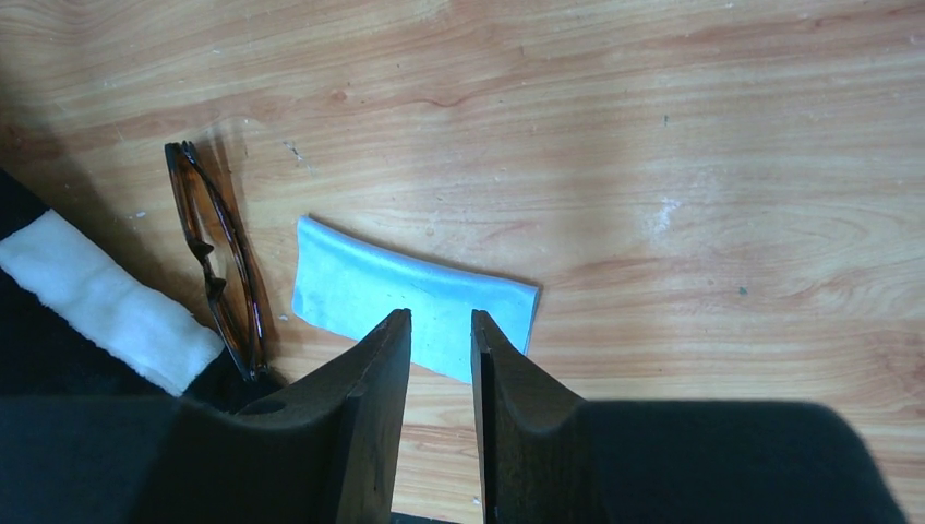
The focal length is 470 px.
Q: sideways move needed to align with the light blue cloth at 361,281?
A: Left 4.9 cm
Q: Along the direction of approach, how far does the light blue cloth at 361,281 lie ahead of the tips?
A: 8.1 cm
